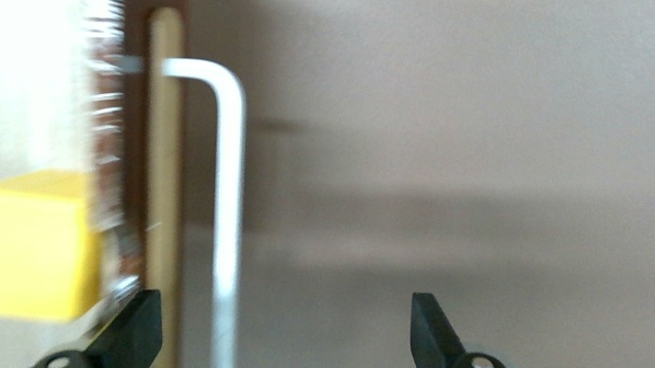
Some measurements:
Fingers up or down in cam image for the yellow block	up
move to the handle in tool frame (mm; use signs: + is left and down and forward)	+28, -86, +20
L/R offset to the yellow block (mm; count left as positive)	+102
